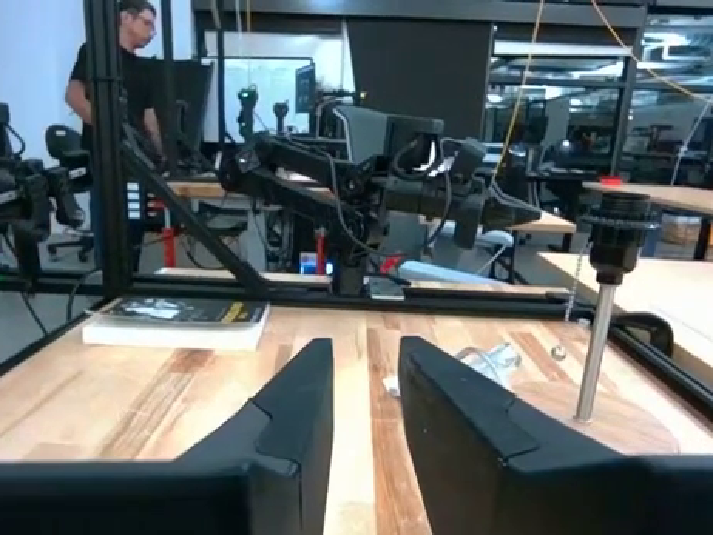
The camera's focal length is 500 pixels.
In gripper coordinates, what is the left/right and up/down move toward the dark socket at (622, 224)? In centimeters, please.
Right: 19.8 centimeters / down: 3.9 centimeters.
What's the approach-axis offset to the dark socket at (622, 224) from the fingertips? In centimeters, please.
25.5 centimeters.
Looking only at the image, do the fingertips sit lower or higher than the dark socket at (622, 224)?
Lower.
